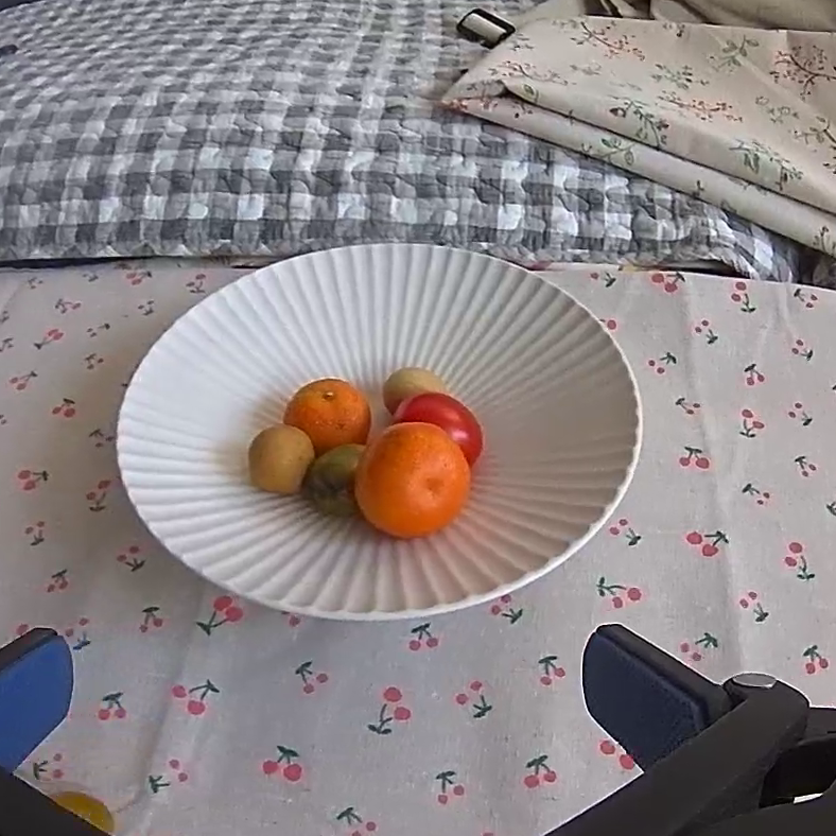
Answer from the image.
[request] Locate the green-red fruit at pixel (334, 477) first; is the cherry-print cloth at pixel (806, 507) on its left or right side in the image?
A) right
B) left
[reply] A
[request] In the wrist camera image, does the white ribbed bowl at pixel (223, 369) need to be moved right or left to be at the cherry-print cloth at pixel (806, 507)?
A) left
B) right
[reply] B
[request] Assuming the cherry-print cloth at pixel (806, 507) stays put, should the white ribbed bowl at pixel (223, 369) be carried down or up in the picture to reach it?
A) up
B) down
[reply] B
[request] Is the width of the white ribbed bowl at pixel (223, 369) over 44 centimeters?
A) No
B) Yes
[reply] A
